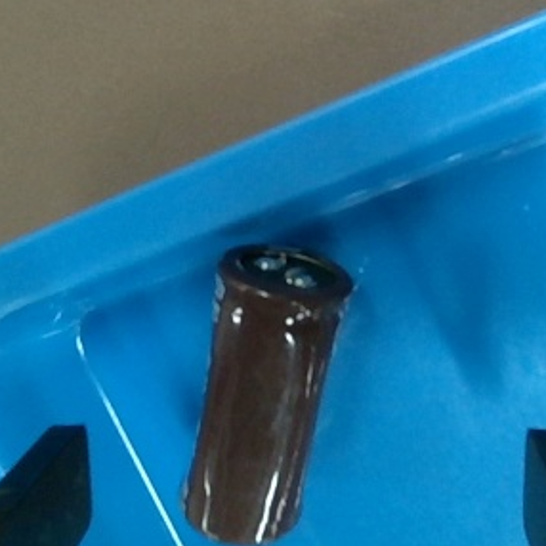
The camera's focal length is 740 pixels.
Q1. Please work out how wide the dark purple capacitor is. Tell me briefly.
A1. It measures about 2.3 centimeters.

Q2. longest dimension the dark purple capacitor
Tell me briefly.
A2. My estimate is 6.4 centimeters.

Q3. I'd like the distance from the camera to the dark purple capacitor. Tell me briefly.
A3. I'd say 14.7 centimeters.

